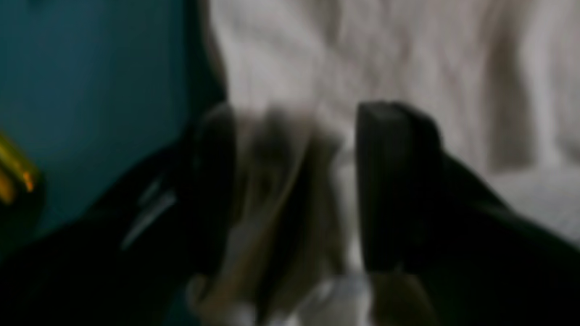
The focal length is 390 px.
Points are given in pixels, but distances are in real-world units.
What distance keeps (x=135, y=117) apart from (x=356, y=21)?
10.2cm

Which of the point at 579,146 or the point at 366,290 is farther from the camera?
the point at 579,146

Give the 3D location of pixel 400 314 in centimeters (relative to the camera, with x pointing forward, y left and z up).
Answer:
(14.6, -4.2, -5.7)

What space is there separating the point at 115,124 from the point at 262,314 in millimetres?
88

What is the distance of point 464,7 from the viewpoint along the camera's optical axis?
0.624 ft

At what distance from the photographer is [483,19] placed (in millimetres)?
192

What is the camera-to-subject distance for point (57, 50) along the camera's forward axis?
5.95 inches

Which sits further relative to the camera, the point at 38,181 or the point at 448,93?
the point at 448,93

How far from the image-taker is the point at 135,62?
0.512 feet

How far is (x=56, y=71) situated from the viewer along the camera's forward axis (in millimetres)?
150

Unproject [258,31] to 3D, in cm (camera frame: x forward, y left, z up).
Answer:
(16.4, 1.3, 5.4)

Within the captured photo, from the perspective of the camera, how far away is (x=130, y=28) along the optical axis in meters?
0.158

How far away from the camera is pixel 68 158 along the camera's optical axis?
0.481 feet

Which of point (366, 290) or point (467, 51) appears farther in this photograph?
point (467, 51)

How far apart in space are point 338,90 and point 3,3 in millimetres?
130

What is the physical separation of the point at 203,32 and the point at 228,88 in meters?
0.028

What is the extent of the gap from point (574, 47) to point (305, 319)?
0.198 m

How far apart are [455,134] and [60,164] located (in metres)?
0.161

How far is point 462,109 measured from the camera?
0.590 feet

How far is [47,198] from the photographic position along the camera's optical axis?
0.143 m

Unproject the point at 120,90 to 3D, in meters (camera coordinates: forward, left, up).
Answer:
(0.153, 0.064, 0.027)
